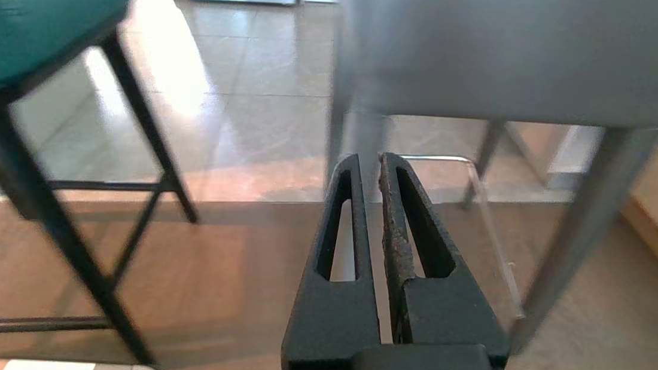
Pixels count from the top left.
Tell me which of pixel 5,233 and pixel 44,209 is more distant from the lens.

Pixel 5,233

What is the distance between the camera and pixel 192,301 in cm?

Approx. 82.4 cm

What's the distance from my viewpoint to pixel 268,211 in cm?

Approx. 101.9 cm

In three-dimensional space, how far apart are pixel 261,279 and pixel 44,209 in cm?

Approx. 46.4 cm

How far apart, point to point, are pixel 192,301 and pixel 145,345 in cm?

Approx. 13.4 cm

Out of pixel 145,345 and pixel 468,30, which one is the farther away?

Pixel 145,345

